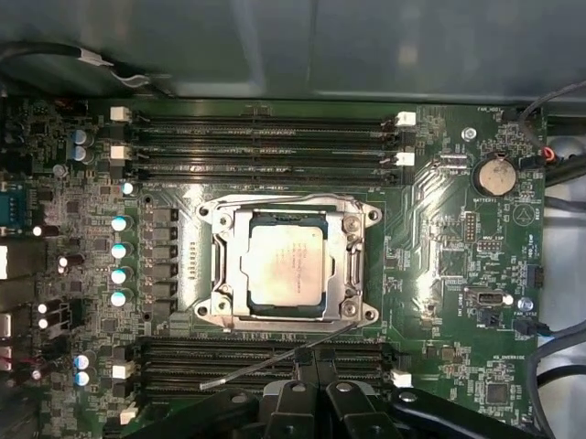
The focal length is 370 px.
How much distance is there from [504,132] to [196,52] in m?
0.167

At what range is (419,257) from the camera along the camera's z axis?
20.3 cm

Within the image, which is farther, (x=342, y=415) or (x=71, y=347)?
(x=71, y=347)

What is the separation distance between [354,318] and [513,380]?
9.9 cm

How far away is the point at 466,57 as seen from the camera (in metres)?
0.148

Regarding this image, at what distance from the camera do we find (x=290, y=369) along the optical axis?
0.200 metres

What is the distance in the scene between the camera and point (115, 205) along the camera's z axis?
0.203 metres

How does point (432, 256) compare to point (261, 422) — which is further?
point (432, 256)

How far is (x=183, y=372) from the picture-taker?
203 millimetres

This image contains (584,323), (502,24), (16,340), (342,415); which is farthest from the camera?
(16,340)

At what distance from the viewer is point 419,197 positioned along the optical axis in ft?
0.663

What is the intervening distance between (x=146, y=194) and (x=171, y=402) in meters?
0.117

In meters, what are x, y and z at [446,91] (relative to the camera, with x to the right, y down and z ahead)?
(0.081, -0.069, 0.188)

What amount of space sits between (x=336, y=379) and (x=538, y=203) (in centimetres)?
16.0

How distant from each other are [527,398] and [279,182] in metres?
0.187

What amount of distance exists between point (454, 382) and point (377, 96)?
166 millimetres

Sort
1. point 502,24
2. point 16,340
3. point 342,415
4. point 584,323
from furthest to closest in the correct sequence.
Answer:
point 16,340, point 584,323, point 502,24, point 342,415

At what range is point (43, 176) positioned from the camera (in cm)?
20.3

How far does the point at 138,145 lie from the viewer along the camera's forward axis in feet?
0.641

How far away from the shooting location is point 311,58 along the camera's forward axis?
153mm

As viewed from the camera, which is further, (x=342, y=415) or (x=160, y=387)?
(x=160, y=387)

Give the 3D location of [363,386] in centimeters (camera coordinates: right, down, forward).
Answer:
(2.4, 5.4, 12.0)

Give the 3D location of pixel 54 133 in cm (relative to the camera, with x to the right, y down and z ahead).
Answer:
(-13.3, -5.1, 20.2)
